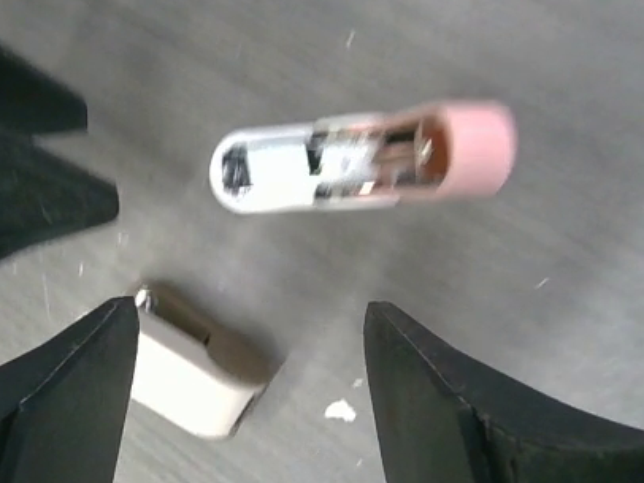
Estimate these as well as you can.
Q1. depth of point x=67, y=5
a) 0.111 m
b) 0.234 m
c) 0.025 m
d) 0.052 m
A1. b

Q2. What distance is point x=240, y=407 from the camera at?
a) 0.208 m
b) 0.315 m
c) 0.138 m
d) 0.475 m
A2. a

Q3. Work out how far point x=330, y=53 is from point x=194, y=467.
a) 0.264 m
b) 0.165 m
A3. b

Q4. What's the camera's distance to point x=330, y=53?
a) 0.214 m
b) 0.116 m
A4. a

Q5. What is the distance between the camera and point x=92, y=98?
a) 0.386 m
b) 0.236 m
c) 0.144 m
A5. b

